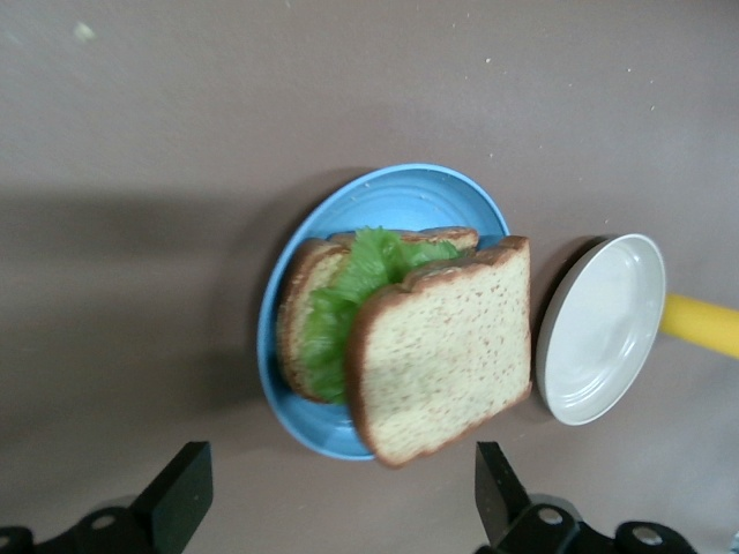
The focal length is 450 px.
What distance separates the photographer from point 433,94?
0.953 feet

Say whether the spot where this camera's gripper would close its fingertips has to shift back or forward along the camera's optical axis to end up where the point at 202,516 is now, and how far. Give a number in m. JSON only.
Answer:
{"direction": "back", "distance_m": 0.021}

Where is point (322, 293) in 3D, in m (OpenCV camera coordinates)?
(-0.028, 0.007, 0.248)

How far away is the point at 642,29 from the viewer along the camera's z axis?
39.1 centimetres

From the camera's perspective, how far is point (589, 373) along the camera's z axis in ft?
1.613

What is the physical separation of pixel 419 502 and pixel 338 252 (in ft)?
0.861

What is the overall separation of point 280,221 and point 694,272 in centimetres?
58.1

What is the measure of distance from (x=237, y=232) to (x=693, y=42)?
0.486m

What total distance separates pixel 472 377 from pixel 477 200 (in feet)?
0.398

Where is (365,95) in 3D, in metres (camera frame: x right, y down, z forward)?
(-0.005, -0.111, 0.264)

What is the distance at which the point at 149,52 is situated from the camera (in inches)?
7.91

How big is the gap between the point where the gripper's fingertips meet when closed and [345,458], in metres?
0.149

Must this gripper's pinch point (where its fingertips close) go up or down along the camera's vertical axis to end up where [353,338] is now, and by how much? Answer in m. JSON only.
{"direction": "up", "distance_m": 0.033}

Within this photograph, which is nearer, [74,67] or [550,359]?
[74,67]

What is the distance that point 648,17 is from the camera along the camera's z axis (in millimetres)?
391

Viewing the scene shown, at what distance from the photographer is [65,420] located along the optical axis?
0.727 feet

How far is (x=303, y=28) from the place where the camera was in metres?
0.235

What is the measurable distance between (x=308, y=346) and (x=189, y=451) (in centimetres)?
12.1

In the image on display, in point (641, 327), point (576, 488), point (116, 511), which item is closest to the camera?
point (116, 511)

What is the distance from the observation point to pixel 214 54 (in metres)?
0.215

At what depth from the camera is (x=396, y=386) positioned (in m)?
0.239

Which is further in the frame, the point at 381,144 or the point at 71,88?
the point at 381,144

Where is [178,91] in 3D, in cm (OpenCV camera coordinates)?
(-9.3, -9.0, 21.1)

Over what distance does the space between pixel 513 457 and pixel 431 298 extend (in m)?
0.305

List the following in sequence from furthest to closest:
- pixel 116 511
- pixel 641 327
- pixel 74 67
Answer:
pixel 641 327 > pixel 74 67 > pixel 116 511

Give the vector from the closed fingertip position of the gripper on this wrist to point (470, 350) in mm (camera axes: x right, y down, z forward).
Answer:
(67, -22, 98)

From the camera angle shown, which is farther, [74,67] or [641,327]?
[641,327]
